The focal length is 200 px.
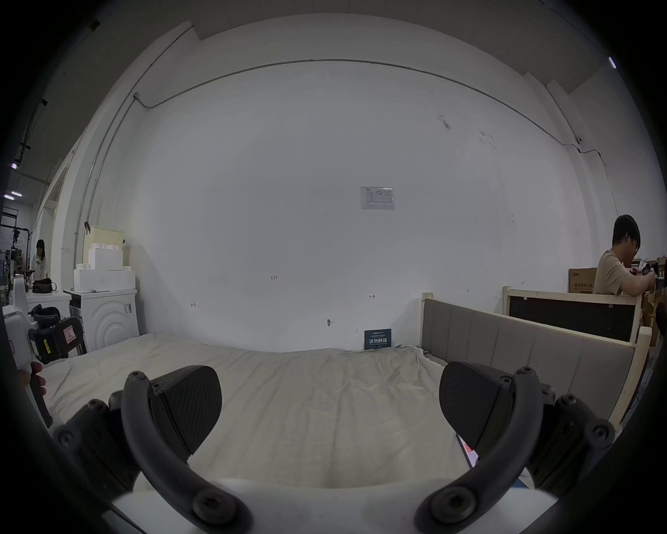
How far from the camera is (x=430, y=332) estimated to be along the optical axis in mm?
968

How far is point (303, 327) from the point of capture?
1.18 metres

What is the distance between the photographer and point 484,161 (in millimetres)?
1269

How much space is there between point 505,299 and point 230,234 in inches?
84.43

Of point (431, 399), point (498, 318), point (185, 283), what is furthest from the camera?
point (185, 283)

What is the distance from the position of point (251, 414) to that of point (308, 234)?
1.00 metres

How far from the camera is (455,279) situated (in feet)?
4.01

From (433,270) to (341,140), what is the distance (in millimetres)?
1120

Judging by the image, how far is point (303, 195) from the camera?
1.22 metres

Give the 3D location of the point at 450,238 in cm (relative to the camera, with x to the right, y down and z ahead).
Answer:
(82.3, -20.5, 123.2)

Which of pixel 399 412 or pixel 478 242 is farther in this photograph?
pixel 478 242

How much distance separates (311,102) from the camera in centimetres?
125.0

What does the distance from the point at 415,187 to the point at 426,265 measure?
54.5cm

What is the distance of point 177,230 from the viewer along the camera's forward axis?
3.886 feet

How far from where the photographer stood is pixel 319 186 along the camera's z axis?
122.2 centimetres

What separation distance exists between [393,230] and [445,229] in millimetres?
408

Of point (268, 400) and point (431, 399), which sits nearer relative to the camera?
point (431, 399)

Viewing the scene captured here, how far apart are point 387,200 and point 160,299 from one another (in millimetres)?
1873

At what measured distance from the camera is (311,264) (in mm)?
1203

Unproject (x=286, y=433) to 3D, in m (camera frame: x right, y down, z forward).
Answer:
(-0.140, 0.485, 0.436)

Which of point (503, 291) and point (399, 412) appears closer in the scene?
point (399, 412)

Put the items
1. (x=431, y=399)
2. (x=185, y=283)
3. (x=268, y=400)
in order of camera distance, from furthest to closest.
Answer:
(x=185, y=283), (x=268, y=400), (x=431, y=399)

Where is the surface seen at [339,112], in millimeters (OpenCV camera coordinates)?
(48, -1227, 1251)
